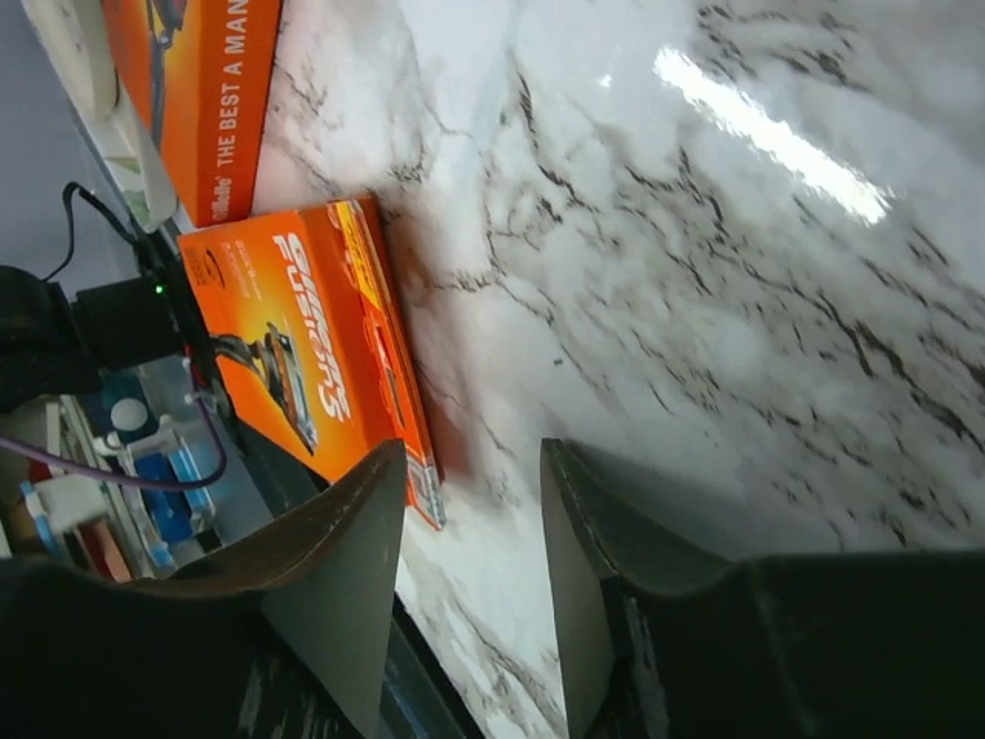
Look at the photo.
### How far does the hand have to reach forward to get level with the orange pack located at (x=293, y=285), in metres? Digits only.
0.065

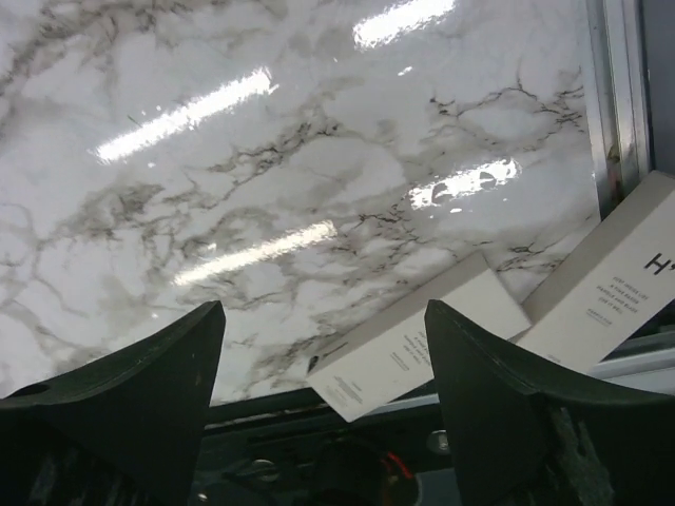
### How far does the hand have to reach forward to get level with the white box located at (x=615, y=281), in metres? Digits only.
0.075

